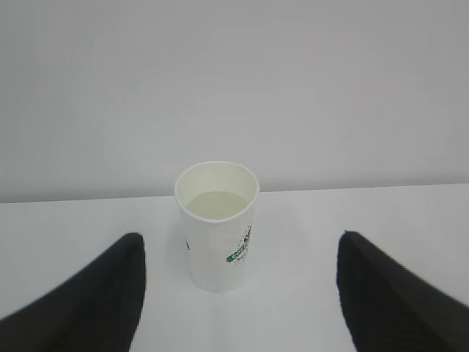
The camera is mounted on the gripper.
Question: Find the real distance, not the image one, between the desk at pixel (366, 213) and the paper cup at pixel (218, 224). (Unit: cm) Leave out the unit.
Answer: 26.7

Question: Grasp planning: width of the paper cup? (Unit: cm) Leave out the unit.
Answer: 6.8

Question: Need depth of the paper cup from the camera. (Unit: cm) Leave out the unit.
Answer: 29.9

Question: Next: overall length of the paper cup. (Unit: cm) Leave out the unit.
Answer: 13.2

